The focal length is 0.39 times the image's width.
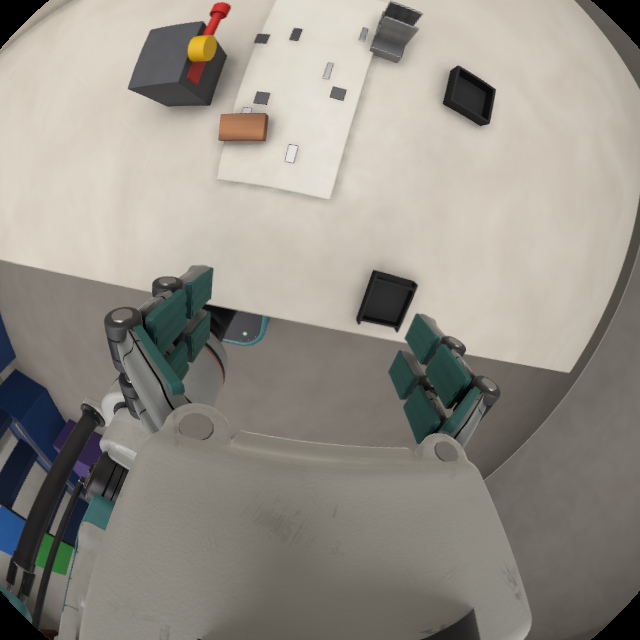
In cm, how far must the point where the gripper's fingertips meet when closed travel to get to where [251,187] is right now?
38.3

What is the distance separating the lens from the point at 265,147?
368 mm

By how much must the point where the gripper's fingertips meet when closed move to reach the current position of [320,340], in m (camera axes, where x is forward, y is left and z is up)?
(1.369, -0.009, -0.120)

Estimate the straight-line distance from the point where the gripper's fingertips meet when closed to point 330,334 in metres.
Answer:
1.356

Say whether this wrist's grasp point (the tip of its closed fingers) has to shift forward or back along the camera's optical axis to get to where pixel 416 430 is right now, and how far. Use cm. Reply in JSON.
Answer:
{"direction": "back", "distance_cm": 3.1}

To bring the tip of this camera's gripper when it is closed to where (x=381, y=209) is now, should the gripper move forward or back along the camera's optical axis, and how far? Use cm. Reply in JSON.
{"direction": "forward", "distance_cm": 29.6}

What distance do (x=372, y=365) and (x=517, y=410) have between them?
2.113 m

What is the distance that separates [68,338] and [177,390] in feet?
8.398

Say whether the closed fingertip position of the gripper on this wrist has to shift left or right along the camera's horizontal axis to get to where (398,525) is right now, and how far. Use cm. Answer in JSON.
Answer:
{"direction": "right", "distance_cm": 2.1}

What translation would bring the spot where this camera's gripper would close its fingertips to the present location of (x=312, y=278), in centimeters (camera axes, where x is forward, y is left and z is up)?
(36.0, 0.9, 8.8)

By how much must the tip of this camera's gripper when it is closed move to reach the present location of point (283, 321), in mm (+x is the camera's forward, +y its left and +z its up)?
(1294, 204, -5)

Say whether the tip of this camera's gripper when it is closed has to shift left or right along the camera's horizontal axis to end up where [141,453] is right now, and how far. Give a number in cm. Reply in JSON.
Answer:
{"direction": "left", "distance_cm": 2.9}

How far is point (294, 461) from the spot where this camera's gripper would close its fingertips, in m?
0.107

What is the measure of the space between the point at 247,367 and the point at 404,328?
1.259 meters

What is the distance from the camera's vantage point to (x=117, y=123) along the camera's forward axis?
29.8 cm

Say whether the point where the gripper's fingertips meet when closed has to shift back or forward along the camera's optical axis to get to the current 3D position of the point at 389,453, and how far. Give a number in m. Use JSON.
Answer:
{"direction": "back", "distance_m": 0.093}

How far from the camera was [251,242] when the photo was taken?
465 millimetres

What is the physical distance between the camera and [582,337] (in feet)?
2.156

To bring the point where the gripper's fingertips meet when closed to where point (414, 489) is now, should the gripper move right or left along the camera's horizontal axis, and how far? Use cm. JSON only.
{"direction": "right", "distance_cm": 2.6}

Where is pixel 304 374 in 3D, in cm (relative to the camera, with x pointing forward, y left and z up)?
(164.4, 10.3, -36.1)
